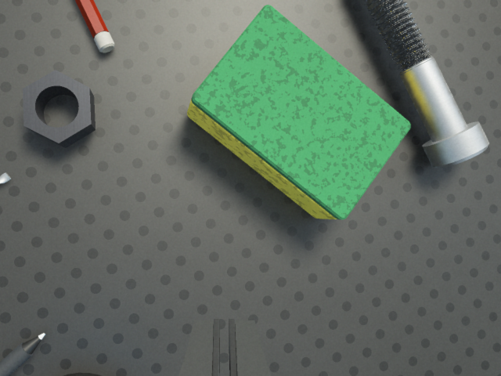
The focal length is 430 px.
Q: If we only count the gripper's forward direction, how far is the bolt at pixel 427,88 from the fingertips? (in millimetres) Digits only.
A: 147
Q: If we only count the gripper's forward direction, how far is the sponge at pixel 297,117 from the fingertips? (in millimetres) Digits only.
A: 116
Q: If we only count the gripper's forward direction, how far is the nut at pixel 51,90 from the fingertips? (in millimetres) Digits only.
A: 127
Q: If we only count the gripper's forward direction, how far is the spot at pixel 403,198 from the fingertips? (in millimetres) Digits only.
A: 146
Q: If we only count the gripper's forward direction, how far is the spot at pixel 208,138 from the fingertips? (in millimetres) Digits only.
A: 141
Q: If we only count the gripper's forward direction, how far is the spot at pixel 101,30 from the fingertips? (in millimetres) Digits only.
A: 145
